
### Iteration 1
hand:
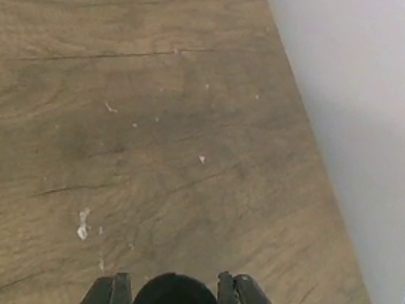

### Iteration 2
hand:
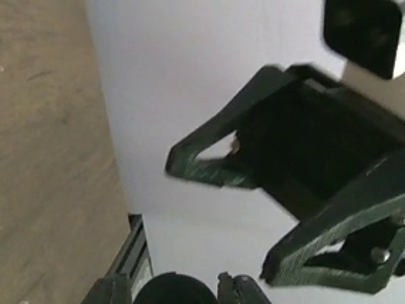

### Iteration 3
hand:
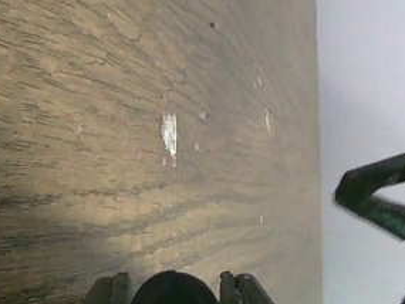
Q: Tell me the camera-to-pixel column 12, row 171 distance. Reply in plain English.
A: 4.2 in, roughly.
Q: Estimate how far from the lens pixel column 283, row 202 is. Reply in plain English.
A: About 17.7 in from the camera.
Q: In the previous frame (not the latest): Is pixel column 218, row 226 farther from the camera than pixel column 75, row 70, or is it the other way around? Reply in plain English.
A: Pixel column 218, row 226 is farther.
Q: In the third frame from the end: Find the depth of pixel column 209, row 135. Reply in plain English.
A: I'd estimate 21.3 in.
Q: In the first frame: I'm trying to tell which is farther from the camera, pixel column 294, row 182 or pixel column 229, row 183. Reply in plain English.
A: I think pixel column 294, row 182.
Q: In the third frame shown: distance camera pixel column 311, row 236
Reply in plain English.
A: It's about 26.1 in away.
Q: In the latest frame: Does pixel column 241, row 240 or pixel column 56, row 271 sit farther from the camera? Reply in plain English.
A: Looks like pixel column 241, row 240.
